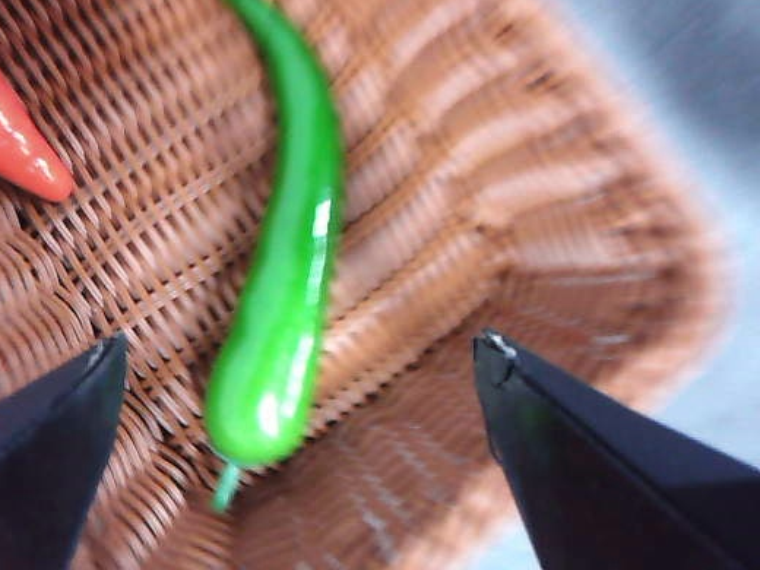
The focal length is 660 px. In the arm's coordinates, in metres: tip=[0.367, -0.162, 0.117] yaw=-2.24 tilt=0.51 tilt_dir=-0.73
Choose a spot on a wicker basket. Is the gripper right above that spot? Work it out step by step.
Wicker basket: pixel (512, 174)
Going straight down, the gripper lands at: (296, 343)
Offset right in the image ≈ 0.071 m
Offset up in the image ≈ 0.054 m
Image right, in the arm's axes = (cos(yaw), sin(yaw)) = (cos(-2.24), sin(-2.24)) = (-0.620, -0.784)
Image up, in the arm's axes = (-sin(yaw), cos(yaw)) = (0.784, -0.620)
Move = offset right × image right + offset up × image up = 0.071 × (-0.620, -0.784) + 0.054 × (0.784, -0.620) = (-0.002, -0.089) m
New position = tip + move = (0.367, -0.162) + (-0.002, -0.089) = (0.365, -0.251) m
Distance to move = √((-0.002)² + (-0.089)²) = 0.089 m
Lined up (within 0.02 m)? 0.089 ≥ 0.02, so no
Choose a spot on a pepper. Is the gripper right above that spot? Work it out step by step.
Pepper: pixel (281, 249)
Going straight down, the gripper lands at: (296, 343)
Offset right in the image ≈ -0.005 m
Offset up in the image ≈ 0.028 m
Image right, in the arm's axes = (cos(yaw), sin(yaw)) = (cos(-2.24), sin(-2.24)) = (-0.620, -0.784)
Image up, in the arm's axes = (-sin(yaw), cos(yaw)) = (0.784, -0.620)
Move = offset right × image right + offset up × image up = -0.005 × (-0.620, -0.784) + 0.028 × (0.784, -0.620) = (0.025, -0.013) m
New position = tip + move = (0.367, -0.162) + (0.025, -0.013) = (0.392, -0.175) m
Distance to move = √(0.025² + (-0.013)²) = 0.028 m
Lined up (within 0.02 m)? 0.028 ≥ 0.02, so no
